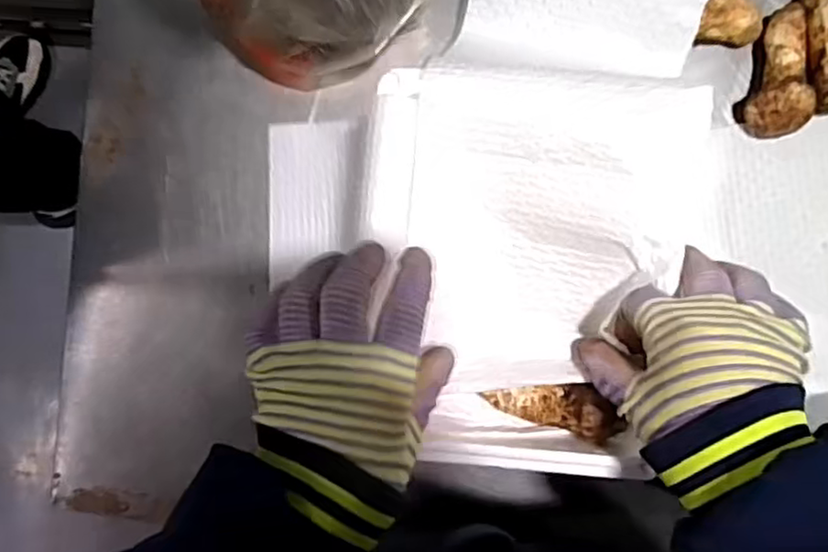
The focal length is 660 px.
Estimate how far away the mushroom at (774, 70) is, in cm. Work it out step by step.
Edge pixels: (800, 3), (761, 139)
True size ≈ 10.0 cm
Size in the image = √((800 − 761)² + (139 − 3)²) = 141 px
Distance = focal length × true size / size in the image = 660 × 10.0 / 141 = 46.8 cm
